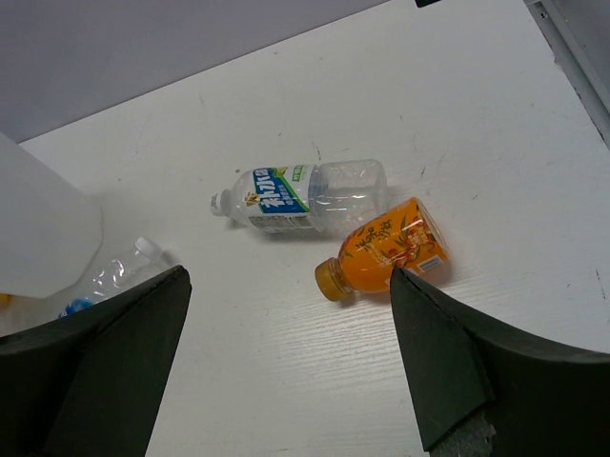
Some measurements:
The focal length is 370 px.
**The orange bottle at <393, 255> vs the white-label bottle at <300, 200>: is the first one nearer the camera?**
yes

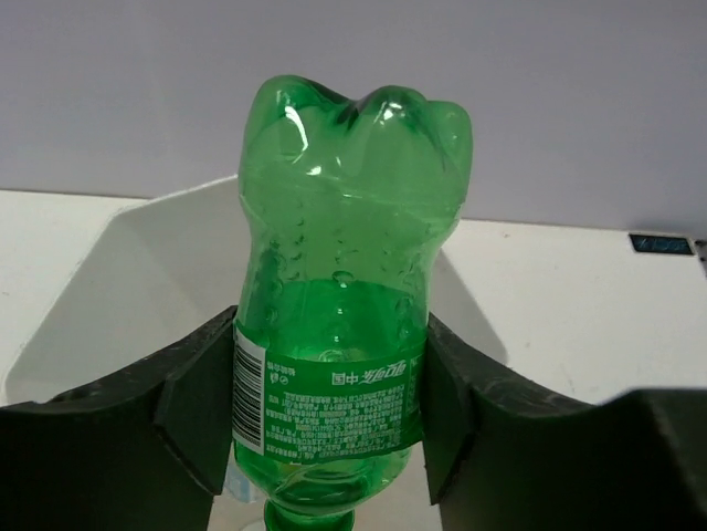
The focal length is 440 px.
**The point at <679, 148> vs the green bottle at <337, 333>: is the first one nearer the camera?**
no

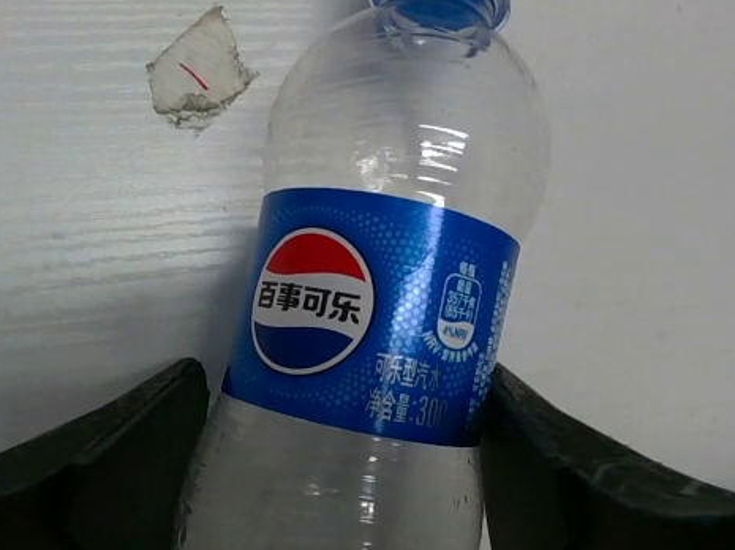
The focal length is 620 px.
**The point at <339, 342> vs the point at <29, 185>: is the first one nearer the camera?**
yes

